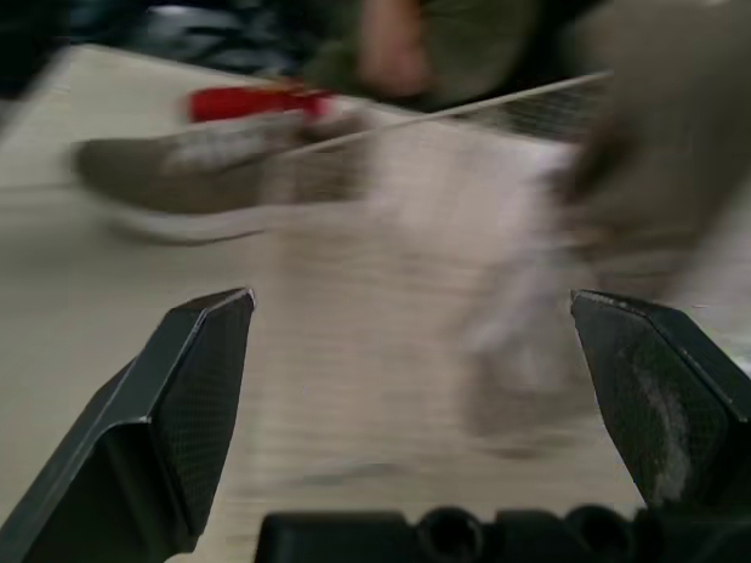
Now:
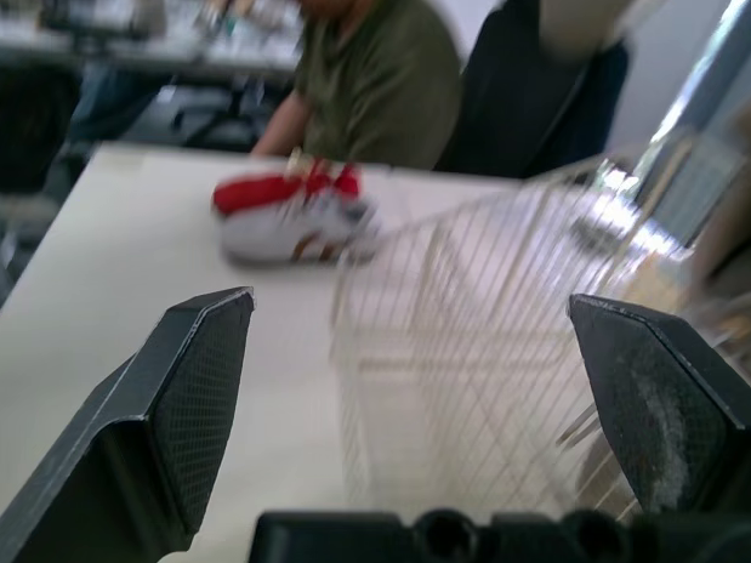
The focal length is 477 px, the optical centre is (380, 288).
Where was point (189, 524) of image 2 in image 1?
on the gripper
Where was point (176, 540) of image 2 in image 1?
on the gripper
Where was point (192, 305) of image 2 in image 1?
on the gripper
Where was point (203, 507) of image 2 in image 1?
on the gripper
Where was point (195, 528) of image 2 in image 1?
on the gripper
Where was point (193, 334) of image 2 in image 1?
on the gripper
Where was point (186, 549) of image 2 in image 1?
on the gripper
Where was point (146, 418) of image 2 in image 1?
on the gripper
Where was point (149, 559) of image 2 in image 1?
on the gripper
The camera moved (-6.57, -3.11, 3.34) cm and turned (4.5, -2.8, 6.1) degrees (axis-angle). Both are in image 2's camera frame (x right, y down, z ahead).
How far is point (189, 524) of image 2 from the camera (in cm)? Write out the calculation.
Same point in image 1: it moves with the camera, so can't triangulate
Estimated depth: about 6.9 cm
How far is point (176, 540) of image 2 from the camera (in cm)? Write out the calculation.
Same point in image 1: it moves with the camera, so can't triangulate
Estimated depth: about 6.8 cm
